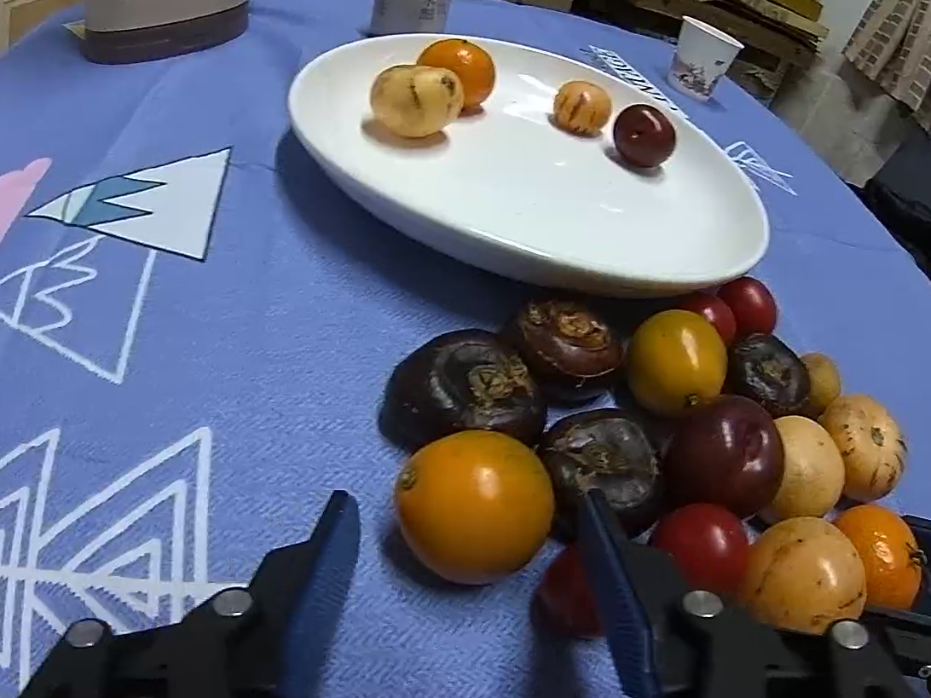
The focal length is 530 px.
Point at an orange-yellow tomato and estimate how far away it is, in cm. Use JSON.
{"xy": [474, 495], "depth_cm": 11.1}
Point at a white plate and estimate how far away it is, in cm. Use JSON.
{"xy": [521, 199], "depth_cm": 24.1}
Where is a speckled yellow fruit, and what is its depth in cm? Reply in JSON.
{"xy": [417, 102], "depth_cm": 22.4}
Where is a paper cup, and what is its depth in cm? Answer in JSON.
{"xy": [706, 53], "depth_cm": 44.2}
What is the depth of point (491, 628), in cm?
12.5
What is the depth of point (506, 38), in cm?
45.3
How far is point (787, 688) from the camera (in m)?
0.062
